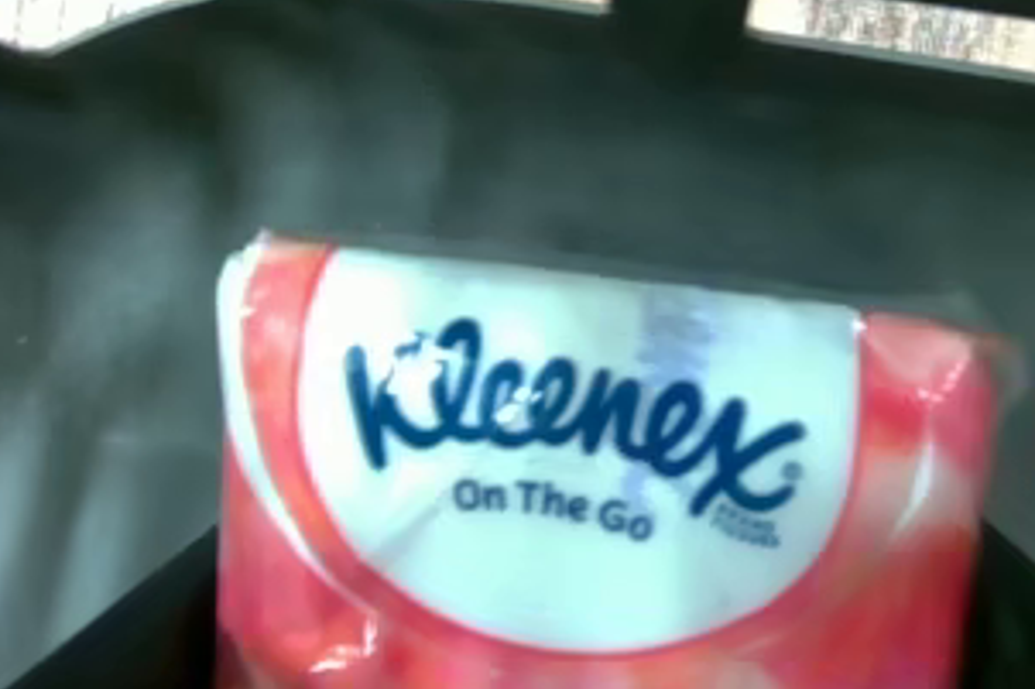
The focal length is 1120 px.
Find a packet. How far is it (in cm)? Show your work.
Position in the image: (604, 526)
Endpoints: (225, 517), (976, 534)
Span in pixels = sqrt((976 - 225)^2 + (534 - 517)^2) = 751 px
True span: about 5.0 cm
Depth = focal length * true span / span in pixels = 1120 * 5.0 / 751 = 7.5 cm
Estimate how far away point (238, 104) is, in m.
0.10
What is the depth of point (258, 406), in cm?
7.2
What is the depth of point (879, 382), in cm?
7.1
